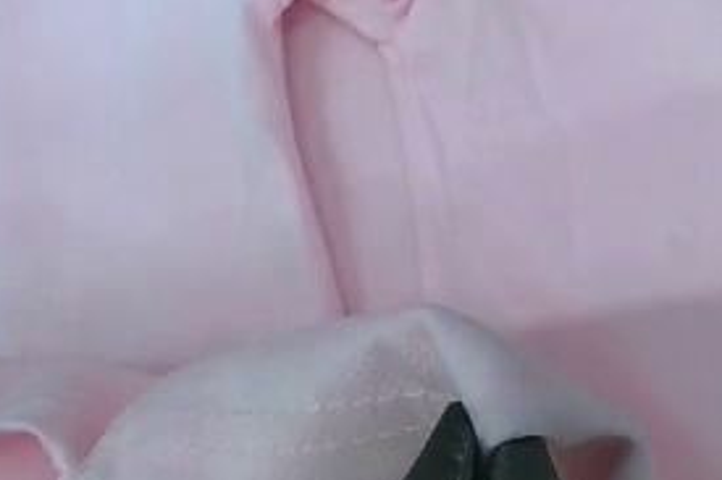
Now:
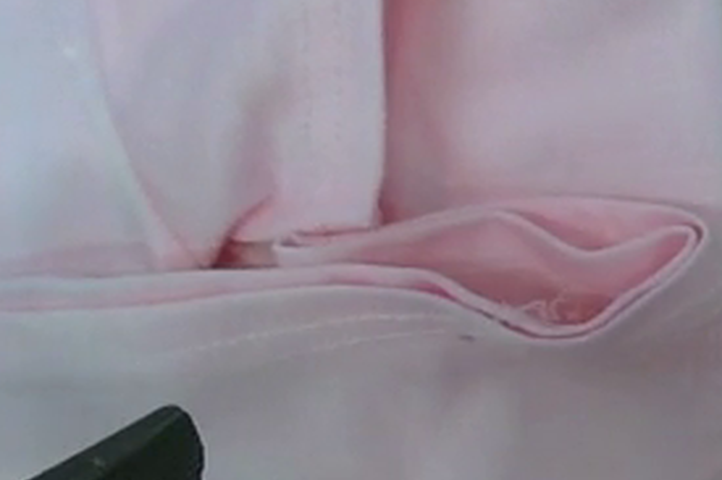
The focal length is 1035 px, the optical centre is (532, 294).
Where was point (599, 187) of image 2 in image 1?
out of view
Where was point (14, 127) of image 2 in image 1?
out of view
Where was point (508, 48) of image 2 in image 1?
out of view
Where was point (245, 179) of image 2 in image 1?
out of view
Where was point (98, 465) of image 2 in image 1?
on the gripper
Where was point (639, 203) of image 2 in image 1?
out of view
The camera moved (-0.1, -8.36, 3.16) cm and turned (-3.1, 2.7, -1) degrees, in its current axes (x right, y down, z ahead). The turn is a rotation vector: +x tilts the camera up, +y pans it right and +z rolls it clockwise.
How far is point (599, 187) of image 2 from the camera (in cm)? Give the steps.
In image 1: out of view, so can't triangulate
Depth by eye ≈ 21.6 cm
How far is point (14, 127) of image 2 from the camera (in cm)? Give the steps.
In image 1: out of view, so can't triangulate
Depth by eye ≈ 24.8 cm
